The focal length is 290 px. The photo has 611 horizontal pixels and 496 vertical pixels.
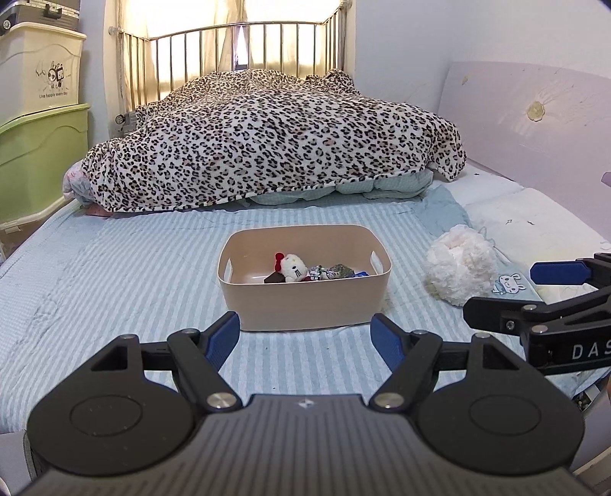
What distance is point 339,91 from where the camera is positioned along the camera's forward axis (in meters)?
1.355

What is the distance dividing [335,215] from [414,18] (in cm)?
130.9

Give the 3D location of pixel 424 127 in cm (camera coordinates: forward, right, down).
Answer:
(87.4, 41.0, -42.3)

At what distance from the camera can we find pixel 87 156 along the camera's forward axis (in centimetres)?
82.9

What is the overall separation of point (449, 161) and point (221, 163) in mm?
827

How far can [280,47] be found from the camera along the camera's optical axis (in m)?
1.731

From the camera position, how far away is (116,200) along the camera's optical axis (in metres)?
0.851

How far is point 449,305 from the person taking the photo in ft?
1.762

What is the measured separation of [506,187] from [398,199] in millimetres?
458

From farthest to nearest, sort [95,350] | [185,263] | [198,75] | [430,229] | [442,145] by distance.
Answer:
[198,75]
[442,145]
[430,229]
[185,263]
[95,350]

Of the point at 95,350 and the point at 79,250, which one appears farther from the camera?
the point at 79,250

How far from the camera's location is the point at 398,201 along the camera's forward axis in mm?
1008

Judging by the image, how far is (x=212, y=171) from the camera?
0.869 metres

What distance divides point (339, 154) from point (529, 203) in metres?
0.681

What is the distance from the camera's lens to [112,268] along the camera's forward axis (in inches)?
24.50

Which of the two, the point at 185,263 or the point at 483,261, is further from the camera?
the point at 185,263

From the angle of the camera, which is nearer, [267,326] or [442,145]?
[267,326]

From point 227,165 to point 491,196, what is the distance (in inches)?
36.82

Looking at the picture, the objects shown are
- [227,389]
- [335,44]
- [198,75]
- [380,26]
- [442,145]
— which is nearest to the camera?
[227,389]

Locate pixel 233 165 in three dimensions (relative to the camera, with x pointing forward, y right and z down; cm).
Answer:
(86.8, -23.4, -26.6)

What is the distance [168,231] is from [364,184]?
2.263 ft

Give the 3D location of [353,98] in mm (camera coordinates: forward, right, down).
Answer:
(953, 173, -563)

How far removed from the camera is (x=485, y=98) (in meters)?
1.052
